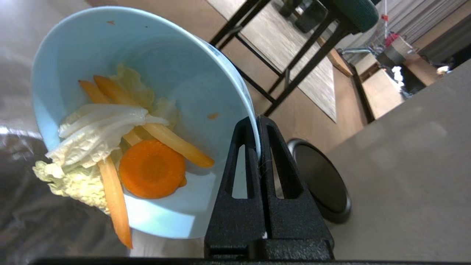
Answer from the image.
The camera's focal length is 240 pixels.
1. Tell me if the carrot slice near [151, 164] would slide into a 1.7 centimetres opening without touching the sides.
Nope.
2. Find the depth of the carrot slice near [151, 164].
It's 0.153 metres away.
